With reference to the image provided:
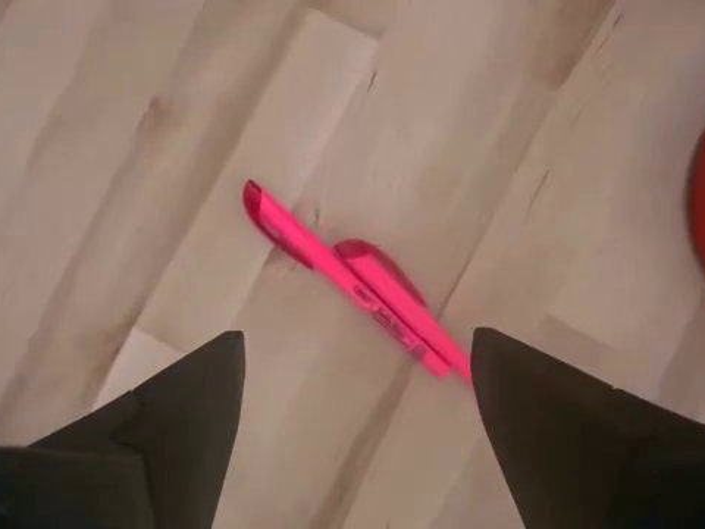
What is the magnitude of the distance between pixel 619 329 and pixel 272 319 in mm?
177

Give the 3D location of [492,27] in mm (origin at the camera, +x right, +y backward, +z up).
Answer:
(71, -250, 122)

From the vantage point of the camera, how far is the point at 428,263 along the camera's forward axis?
0.247 metres

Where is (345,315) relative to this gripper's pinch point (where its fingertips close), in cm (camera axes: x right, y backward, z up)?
(-0.6, -13.5, -0.7)

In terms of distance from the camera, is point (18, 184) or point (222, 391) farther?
point (18, 184)

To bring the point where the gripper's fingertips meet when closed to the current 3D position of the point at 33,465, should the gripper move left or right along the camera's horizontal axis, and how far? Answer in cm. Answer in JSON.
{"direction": "left", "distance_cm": 2.7}

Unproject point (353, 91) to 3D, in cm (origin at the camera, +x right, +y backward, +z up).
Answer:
(0.0, -24.6, 8.9)

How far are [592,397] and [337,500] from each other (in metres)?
0.202

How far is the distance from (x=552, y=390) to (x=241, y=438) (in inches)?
7.84

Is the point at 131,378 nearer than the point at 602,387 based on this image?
No

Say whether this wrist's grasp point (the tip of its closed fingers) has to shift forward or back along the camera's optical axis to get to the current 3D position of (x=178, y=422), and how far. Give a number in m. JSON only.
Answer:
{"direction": "back", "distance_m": 0.046}

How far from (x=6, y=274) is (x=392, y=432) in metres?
0.219

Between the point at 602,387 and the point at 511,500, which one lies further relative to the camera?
the point at 511,500

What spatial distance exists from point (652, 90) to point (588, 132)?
0.039 meters

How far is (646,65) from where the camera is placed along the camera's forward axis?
0.253m

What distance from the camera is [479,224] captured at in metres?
0.248

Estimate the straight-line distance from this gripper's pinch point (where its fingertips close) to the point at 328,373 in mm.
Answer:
140

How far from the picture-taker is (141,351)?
0.239 metres

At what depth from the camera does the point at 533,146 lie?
0.820 feet

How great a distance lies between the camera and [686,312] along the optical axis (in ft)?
0.830

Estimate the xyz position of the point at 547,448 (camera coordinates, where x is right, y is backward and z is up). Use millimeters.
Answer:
(32, -80, -30)

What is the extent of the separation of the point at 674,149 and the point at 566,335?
11.0cm

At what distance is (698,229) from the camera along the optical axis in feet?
0.810

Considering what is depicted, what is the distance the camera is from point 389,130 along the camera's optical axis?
0.809 ft

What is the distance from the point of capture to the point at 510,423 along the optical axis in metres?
0.091
